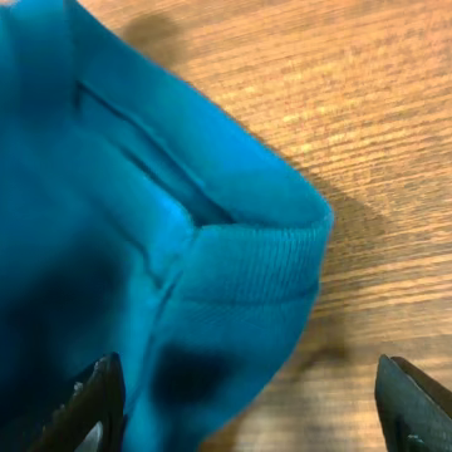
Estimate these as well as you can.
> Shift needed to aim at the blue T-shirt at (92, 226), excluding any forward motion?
Left by 6.2 cm, up by 0.8 cm
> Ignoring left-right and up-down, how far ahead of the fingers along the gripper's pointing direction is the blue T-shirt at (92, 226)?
Roughly 6.4 cm
